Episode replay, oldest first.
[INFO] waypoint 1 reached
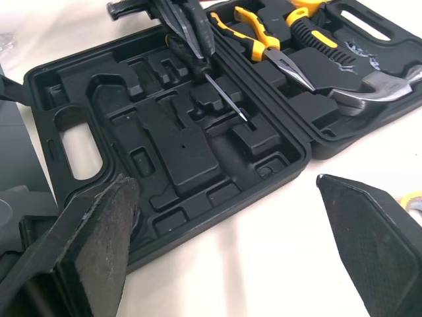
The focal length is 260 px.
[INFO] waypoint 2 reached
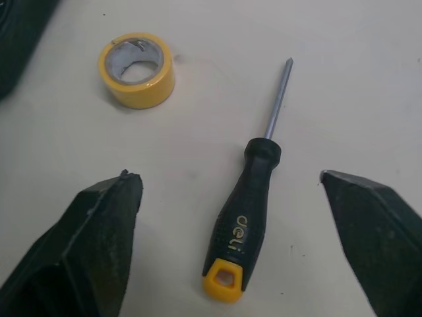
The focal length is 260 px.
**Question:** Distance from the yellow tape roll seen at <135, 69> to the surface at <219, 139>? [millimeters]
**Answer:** 72 mm

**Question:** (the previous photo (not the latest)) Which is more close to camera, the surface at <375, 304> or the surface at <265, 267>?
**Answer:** the surface at <375, 304>

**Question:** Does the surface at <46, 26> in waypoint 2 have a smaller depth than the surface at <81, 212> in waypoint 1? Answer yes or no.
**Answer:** no

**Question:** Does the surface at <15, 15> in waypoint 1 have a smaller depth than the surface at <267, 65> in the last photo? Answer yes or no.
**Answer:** no

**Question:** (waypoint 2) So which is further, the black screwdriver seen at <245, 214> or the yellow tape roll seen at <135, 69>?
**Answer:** the yellow tape roll

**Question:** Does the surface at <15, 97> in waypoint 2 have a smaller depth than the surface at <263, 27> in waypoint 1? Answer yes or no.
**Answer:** yes

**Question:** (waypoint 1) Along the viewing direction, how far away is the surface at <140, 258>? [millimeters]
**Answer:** 165 mm

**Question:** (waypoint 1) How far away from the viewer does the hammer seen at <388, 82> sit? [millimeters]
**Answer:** 238 mm

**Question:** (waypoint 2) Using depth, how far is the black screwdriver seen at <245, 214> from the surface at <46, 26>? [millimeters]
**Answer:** 190 mm

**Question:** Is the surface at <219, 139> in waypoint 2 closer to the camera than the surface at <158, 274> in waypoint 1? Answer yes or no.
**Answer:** yes

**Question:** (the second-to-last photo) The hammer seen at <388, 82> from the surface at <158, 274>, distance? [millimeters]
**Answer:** 258 mm

